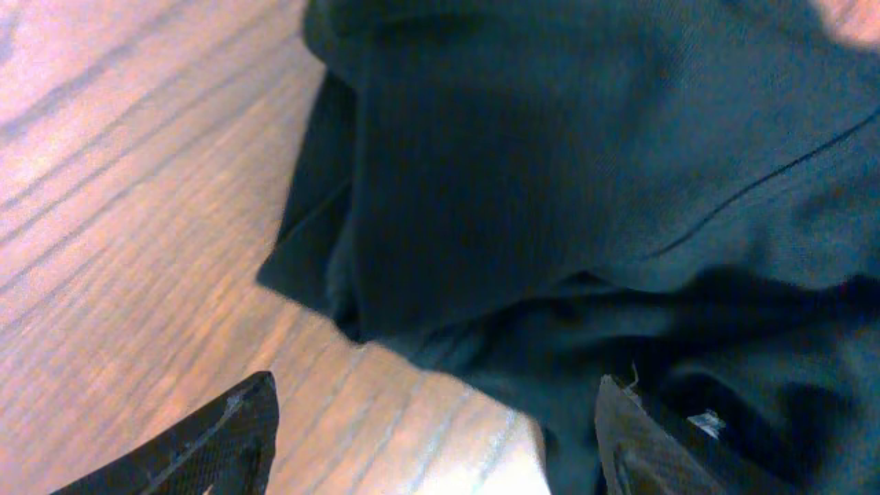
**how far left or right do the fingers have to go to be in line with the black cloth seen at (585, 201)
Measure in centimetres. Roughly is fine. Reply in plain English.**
Looks like 5cm right.

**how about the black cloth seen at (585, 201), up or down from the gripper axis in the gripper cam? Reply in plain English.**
Go up to aim at the black cloth seen at (585, 201).

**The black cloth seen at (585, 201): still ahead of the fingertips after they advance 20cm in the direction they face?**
No.

